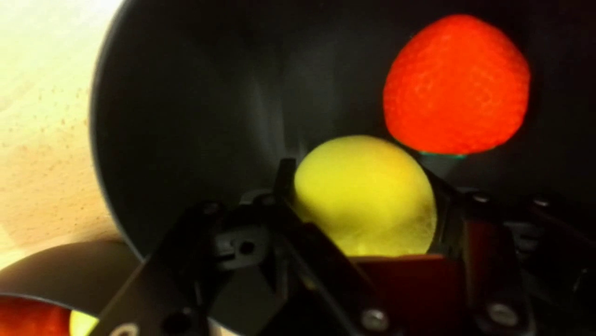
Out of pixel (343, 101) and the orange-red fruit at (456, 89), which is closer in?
the orange-red fruit at (456, 89)
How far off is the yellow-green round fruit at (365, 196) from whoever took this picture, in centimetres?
12.2 centimetres
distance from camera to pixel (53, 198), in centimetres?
23.4 centimetres
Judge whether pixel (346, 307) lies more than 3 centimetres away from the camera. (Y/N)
Y
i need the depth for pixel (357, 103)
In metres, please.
0.155 metres
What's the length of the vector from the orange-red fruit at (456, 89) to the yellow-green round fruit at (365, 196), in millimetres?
49 millimetres
